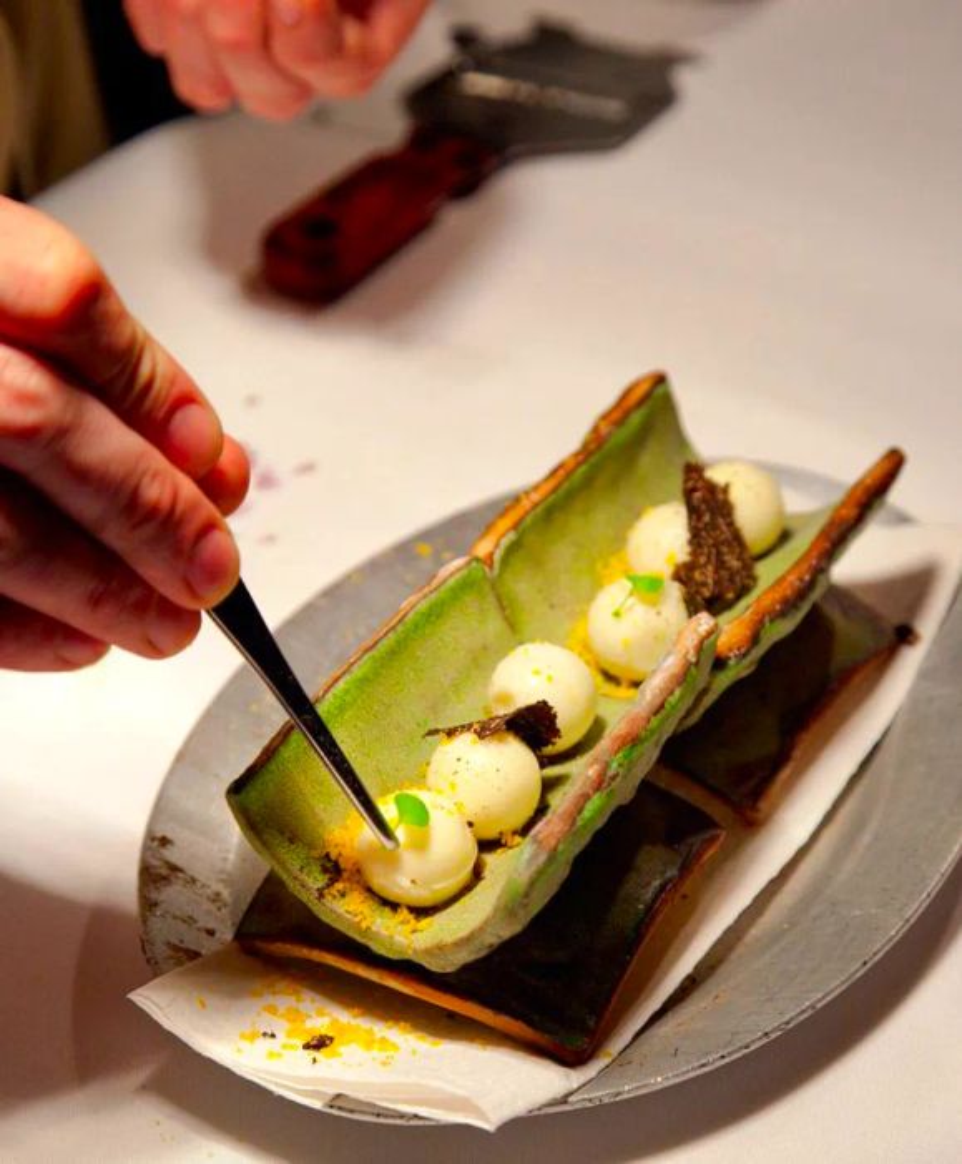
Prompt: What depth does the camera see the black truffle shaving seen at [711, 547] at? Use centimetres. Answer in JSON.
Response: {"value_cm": 53.7}

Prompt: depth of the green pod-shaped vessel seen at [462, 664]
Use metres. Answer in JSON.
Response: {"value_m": 0.518}

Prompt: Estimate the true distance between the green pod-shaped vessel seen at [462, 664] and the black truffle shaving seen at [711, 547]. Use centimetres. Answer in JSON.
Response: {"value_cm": 6.8}

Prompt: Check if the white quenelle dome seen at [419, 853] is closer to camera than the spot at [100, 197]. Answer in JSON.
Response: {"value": true}

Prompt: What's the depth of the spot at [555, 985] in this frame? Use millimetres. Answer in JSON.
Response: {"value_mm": 461}

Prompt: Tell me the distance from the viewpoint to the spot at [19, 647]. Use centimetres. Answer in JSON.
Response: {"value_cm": 47.5}

